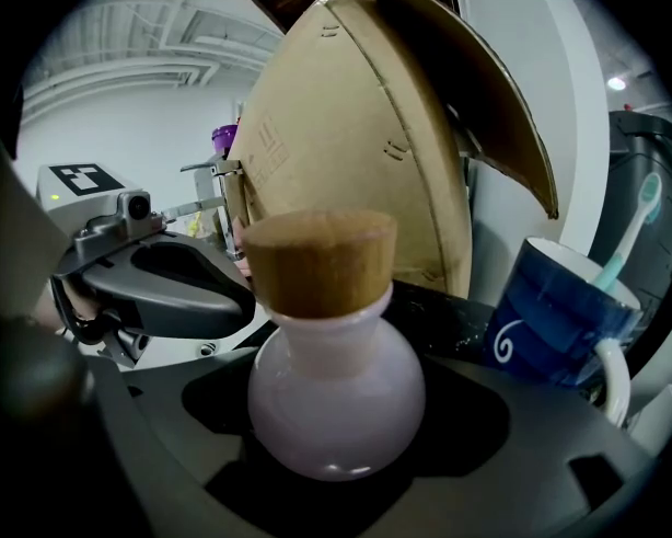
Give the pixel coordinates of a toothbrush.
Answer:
[637,229]

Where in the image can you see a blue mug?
(544, 317)

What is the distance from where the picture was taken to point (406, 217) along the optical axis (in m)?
0.143

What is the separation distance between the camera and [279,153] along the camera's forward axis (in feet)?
0.587

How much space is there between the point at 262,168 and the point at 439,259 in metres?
0.266

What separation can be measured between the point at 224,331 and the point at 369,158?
16.3 cm

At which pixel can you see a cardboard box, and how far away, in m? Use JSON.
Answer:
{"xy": [351, 148], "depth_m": 0.129}

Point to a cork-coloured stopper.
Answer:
(320, 262)

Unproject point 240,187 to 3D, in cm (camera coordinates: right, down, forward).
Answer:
(-17.5, -14.8, 26.3)

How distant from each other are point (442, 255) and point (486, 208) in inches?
37.82

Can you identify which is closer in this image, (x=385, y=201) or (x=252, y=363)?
(x=252, y=363)

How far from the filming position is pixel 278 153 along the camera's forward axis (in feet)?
0.589

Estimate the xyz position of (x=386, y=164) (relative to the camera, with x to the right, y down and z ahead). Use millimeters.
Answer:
(42, -88, 122)

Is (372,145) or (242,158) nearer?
(372,145)

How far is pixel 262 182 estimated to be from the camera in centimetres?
23.5

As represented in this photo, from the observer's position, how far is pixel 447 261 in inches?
5.91

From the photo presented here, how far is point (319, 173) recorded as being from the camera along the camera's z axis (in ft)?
0.541

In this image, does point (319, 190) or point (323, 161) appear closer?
point (323, 161)

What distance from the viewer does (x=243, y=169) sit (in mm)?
249

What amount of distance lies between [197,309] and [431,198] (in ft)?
0.573

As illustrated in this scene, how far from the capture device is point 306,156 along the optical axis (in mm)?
159
